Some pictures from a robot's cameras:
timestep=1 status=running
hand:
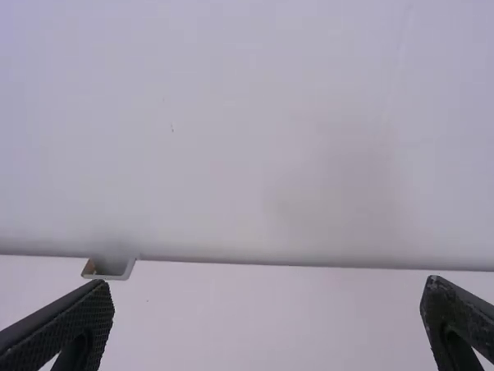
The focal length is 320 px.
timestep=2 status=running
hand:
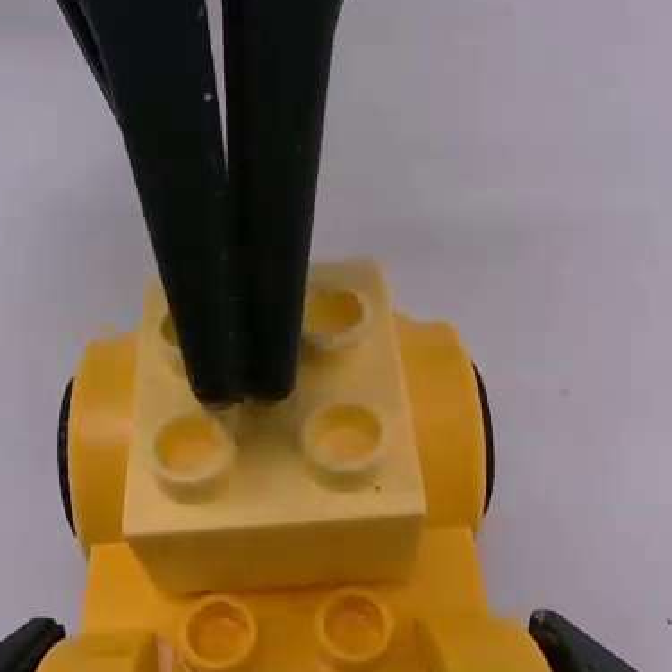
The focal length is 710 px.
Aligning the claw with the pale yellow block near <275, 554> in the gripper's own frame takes 0.1 inches to the left and 0.8 inches up.
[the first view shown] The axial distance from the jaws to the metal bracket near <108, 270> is 11.4 inches.
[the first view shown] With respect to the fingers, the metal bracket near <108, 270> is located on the left.
